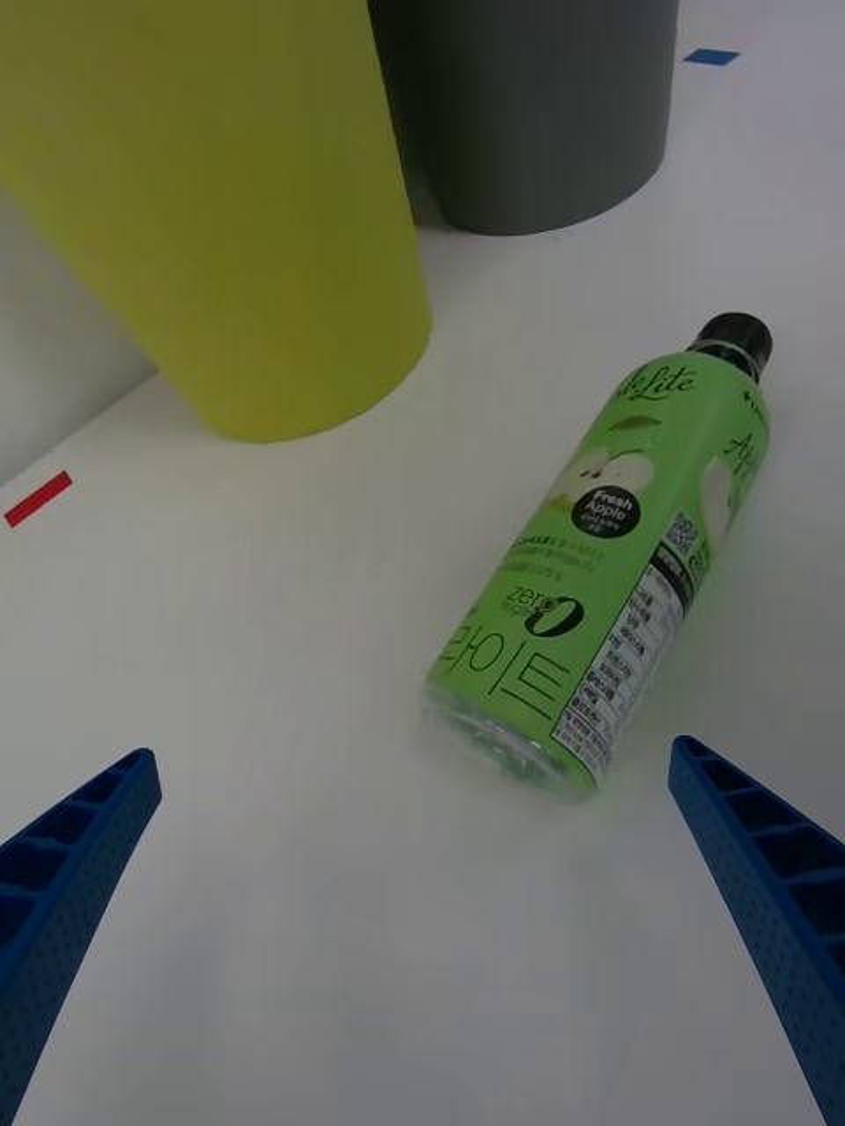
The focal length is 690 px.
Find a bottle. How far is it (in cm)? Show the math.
Position in the image: (617, 574)
Endpoints: (543, 499), (703, 581)
Apparent size = √((703 − 543)² + (581 − 499)²) = 180 px
True size ≈ 6.0 cm
Distance from the camera = focal length × true size ÷ apparent size = 690 × 6.0 ÷ 180 = 23.0 cm
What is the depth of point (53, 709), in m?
0.325
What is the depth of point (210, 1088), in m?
0.213
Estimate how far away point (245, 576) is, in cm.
34.0
